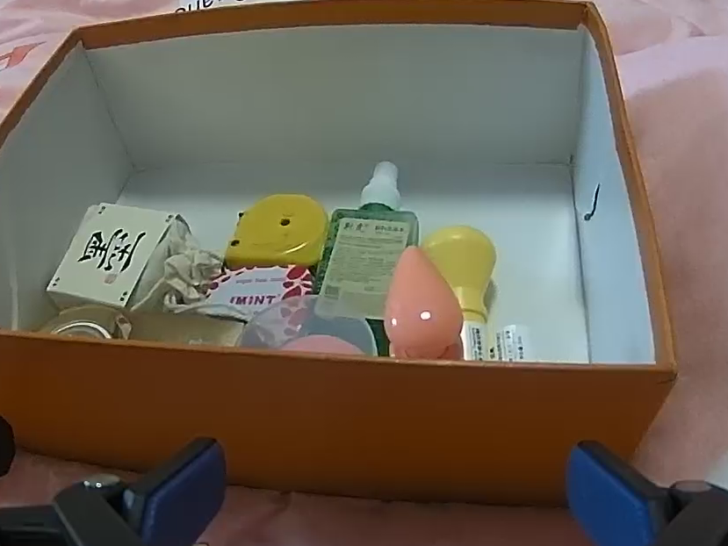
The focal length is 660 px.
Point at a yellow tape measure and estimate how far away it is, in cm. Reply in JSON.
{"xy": [277, 229], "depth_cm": 34.2}
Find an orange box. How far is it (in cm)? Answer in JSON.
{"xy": [322, 412], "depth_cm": 20.7}
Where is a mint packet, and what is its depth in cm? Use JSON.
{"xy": [259, 294], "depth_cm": 31.7}
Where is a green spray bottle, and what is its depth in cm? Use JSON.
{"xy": [371, 250], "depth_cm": 31.8}
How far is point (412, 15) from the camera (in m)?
0.31
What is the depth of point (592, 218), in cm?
30.7
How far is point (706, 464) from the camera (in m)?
0.20
